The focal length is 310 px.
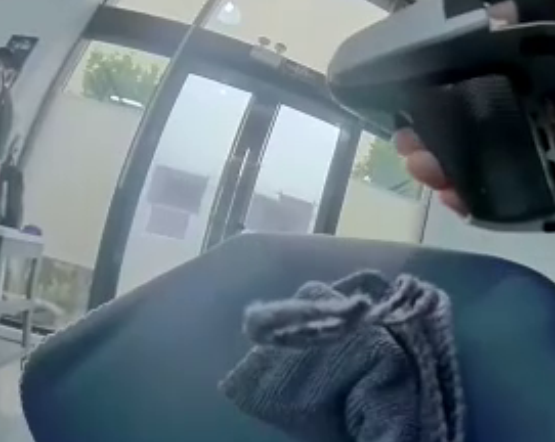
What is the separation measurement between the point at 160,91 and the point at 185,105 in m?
0.229

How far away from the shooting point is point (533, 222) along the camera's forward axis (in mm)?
107

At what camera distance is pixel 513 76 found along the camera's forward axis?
10.1 centimetres

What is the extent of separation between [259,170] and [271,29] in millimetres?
1429

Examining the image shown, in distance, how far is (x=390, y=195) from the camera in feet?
9.547

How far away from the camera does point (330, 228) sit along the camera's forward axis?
2.700m

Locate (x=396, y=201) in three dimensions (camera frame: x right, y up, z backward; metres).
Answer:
(1.118, 0.223, -2.908)

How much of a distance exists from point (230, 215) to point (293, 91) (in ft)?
4.092

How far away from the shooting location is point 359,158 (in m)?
2.917

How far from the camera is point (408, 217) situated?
9.468 ft

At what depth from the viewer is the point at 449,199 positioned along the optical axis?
0.135m

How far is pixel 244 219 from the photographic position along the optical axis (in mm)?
2625

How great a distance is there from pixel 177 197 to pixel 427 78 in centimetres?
261.7

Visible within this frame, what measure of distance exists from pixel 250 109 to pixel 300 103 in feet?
1.417

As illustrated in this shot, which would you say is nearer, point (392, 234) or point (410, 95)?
point (410, 95)

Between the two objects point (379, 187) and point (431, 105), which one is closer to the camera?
point (431, 105)

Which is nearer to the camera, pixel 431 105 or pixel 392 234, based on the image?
pixel 431 105

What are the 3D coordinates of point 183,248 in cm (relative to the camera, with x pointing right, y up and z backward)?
(-72.3, -19.4, -253.1)

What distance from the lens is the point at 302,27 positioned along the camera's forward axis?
304.9cm

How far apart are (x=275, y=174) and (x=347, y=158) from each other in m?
0.666

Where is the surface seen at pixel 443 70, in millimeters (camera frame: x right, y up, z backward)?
(60, 64, -112)
